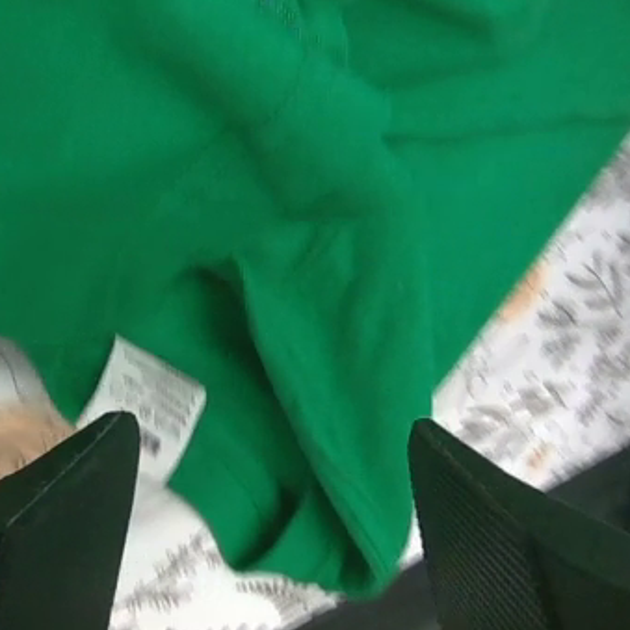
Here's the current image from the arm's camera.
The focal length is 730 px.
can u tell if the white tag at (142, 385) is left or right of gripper left
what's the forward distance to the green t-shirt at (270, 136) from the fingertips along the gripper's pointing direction 0.030 m
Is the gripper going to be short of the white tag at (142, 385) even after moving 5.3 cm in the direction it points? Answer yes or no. no
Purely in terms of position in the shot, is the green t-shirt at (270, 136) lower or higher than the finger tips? higher
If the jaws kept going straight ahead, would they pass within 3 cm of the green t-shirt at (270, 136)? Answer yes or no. no
